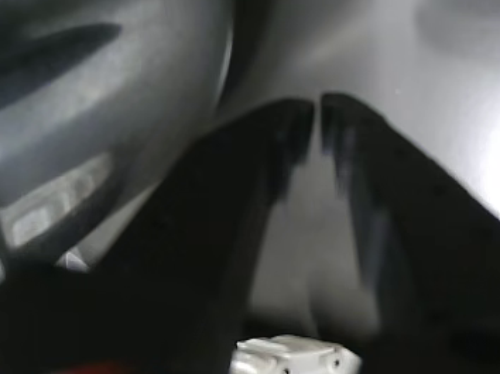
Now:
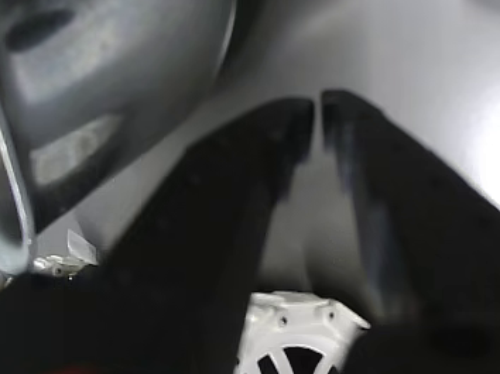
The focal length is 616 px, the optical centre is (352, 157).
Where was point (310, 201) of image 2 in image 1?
[314, 243]
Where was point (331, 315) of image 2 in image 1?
[336, 362]
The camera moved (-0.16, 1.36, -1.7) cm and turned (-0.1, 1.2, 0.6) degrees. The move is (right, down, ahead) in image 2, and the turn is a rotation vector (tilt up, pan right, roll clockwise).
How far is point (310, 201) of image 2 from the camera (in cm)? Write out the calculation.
In image 1: (314, 243)
Lens distortion: small
Without the rotation = (314, 243) rotated by (0.1, -1.2, -0.6) degrees = (302, 242)
Parallax in y = 242 - 201 = 41 px
Pixels from centre = 242 - 157 = 85 px
Depth = (focal length * move down - pixels from centre * move ahead) / parallax = (616 * 1.36 - 85 * (-1.7)) / 41 = (837.76 - (-144.5)) / 41 = 982.26 / 41 = 24.0 cm
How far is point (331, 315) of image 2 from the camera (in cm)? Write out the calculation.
In image 1: (336, 362)
Lens distortion: too large to triangulate
Depth: about 23.4 cm
